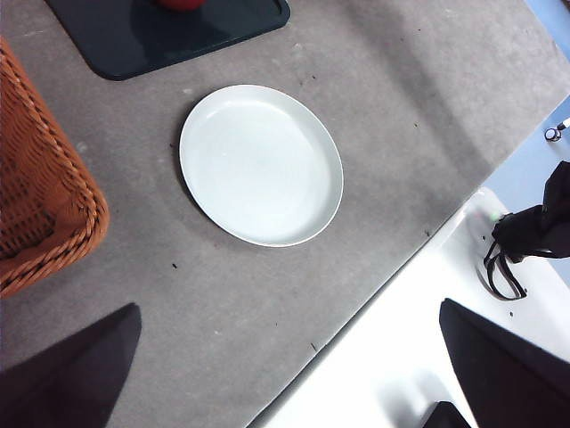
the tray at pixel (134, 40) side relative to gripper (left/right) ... left
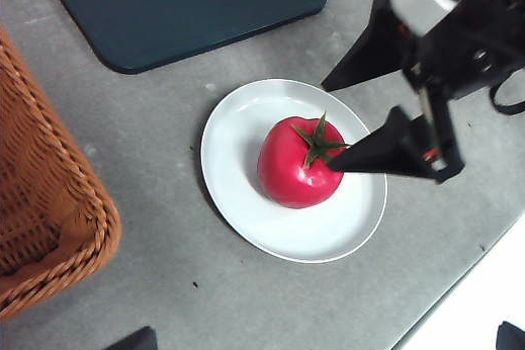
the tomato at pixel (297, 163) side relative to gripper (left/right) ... left
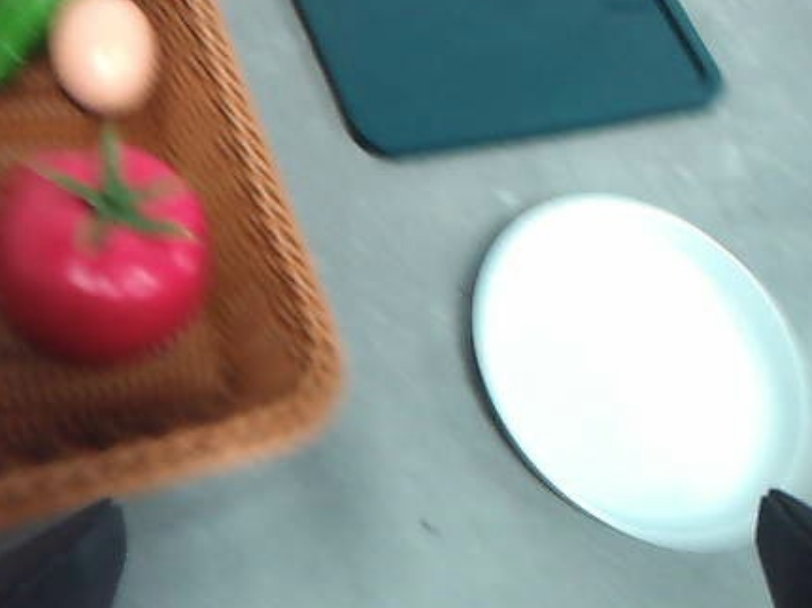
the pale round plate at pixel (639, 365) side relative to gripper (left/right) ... right
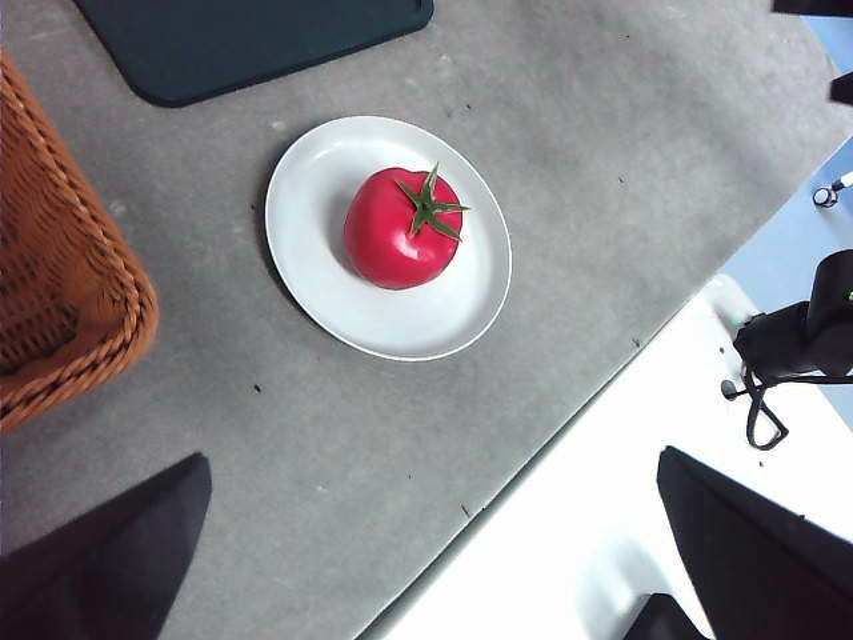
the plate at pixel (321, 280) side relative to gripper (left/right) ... left
